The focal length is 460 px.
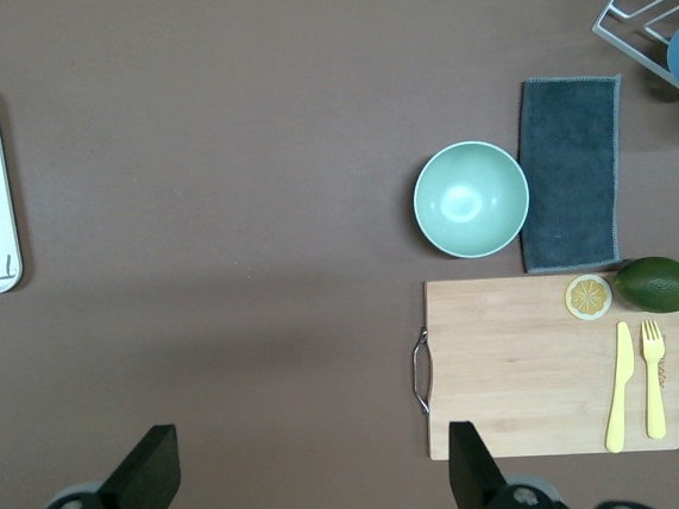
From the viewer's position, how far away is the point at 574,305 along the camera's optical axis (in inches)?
22.63

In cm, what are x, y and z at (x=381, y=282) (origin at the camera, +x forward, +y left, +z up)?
(58.8, -5.3, -3.6)

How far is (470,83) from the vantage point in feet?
1.865

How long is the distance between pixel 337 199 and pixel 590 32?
373 millimetres

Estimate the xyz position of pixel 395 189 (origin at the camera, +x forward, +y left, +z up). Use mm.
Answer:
(579, -70, 81)

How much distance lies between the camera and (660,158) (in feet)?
1.877

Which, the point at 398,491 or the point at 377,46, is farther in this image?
the point at 398,491

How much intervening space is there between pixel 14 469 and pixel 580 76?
2.936 ft

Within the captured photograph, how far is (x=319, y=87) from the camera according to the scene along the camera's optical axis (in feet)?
1.873

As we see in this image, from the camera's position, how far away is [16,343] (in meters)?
0.600

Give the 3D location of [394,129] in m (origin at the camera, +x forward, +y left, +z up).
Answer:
(0.574, -0.068, 0.156)

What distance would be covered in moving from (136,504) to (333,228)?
47.8 cm

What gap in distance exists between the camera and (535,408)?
1.927ft

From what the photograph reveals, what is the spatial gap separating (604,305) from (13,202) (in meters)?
0.762

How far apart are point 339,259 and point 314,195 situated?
87 millimetres

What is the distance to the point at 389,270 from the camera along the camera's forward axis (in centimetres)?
58.7

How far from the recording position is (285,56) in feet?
1.866

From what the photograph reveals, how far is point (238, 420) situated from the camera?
604 mm

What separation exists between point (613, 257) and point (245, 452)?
21.34 inches
